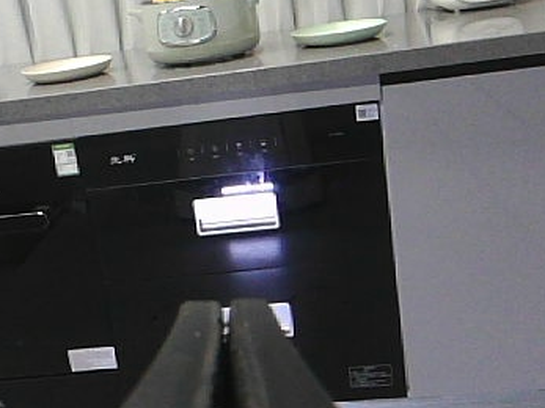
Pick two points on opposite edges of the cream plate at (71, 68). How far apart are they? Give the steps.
Actual span ≈ 17.9 cm
Endpoints: (24, 75), (108, 64)
Span in the image = √((108 - 24)² + (75 - 64)²) = 85 px
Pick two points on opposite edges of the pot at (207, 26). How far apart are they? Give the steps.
Actual span ≈ 22.9 cm
Endpoints: (147, 36), (257, 19)
Span in the image = √((257 - 147)² + (36 - 19)²) = 111 px
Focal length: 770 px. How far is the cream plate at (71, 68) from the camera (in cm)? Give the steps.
Depth = focal length · actual span / span in the image = 770 · 17.9 / 85 = 162.2 cm
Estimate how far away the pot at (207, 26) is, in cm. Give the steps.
Depth = focal length · actual span / span in the image = 770 · 22.9 / 111 = 158.9 cm
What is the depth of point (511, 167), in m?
1.450
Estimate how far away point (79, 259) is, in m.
1.589
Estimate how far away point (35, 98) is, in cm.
149.1
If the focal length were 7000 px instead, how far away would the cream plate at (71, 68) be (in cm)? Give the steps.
Depth = focal length · actual span / span in the image = 7000 · 17.9 / 85 = 1474.1 cm
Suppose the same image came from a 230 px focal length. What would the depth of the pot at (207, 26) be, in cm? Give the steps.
Depth = focal length · actual span / span in the image = 230 · 22.9 / 111 = 47.5 cm
